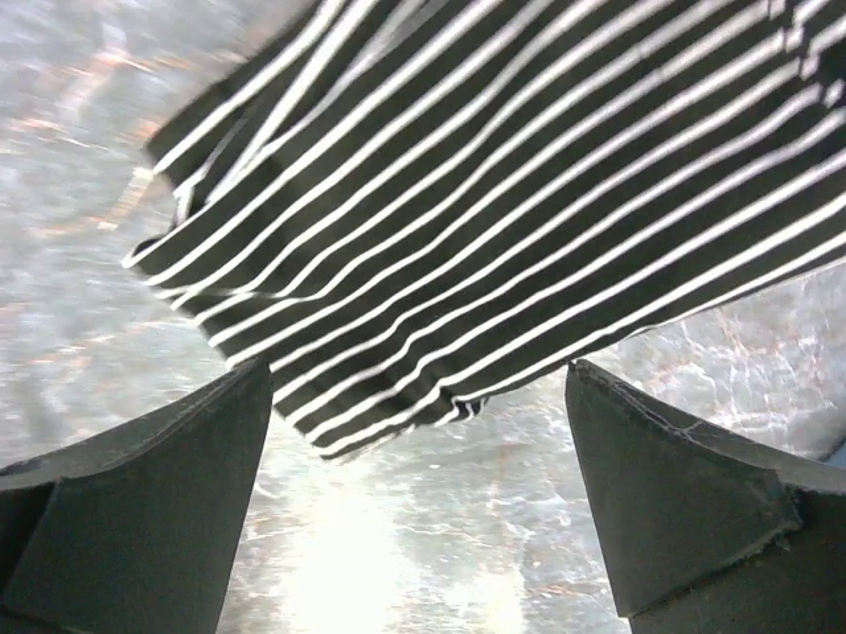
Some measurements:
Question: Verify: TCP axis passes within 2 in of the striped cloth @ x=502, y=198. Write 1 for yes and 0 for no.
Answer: 1

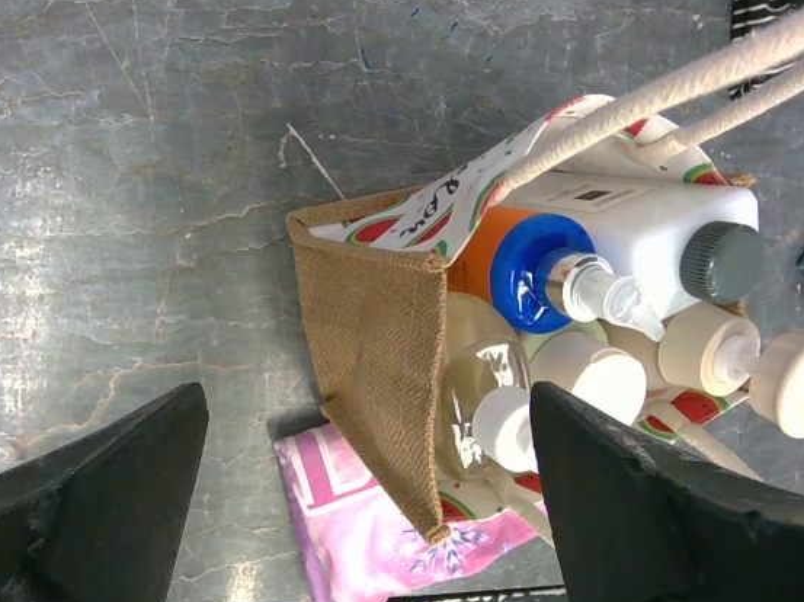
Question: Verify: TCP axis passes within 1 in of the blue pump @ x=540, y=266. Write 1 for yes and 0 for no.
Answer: 0

